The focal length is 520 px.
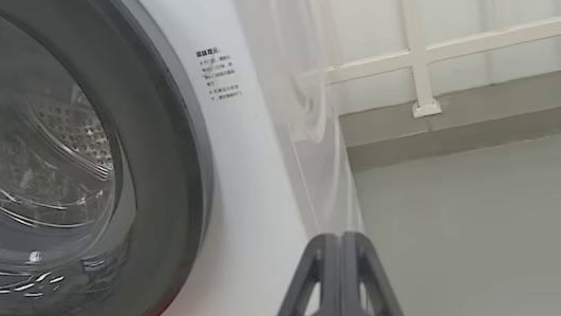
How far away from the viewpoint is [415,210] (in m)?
1.008

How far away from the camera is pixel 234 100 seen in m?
0.453

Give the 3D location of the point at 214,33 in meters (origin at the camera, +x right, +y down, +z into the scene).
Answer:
(-0.055, -0.103, 0.431)

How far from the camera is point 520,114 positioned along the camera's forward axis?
3.713 feet

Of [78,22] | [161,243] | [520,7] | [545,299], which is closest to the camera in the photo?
[78,22]

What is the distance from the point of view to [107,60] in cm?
42.0

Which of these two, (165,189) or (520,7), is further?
(520,7)

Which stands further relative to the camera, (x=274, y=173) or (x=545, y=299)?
(x=545, y=299)

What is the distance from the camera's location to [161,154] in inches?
17.58

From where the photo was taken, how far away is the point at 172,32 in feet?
1.435

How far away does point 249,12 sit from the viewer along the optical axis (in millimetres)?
451

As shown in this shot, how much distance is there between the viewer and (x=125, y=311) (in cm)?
52.7

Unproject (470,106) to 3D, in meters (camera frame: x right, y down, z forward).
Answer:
(0.451, -0.126, 1.217)

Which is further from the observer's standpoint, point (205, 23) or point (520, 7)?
point (520, 7)

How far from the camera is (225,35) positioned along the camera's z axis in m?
0.431

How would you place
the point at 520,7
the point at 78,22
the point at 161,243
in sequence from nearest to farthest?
1. the point at 78,22
2. the point at 161,243
3. the point at 520,7

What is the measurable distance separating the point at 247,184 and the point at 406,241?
0.525 meters

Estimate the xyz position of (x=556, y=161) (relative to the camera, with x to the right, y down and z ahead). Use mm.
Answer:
(559, 5, 1021)

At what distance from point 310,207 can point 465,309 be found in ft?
1.178

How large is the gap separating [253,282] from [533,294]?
0.436m

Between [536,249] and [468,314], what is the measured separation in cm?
17.8

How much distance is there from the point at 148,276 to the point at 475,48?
36.11 inches

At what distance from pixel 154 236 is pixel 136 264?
0.134ft
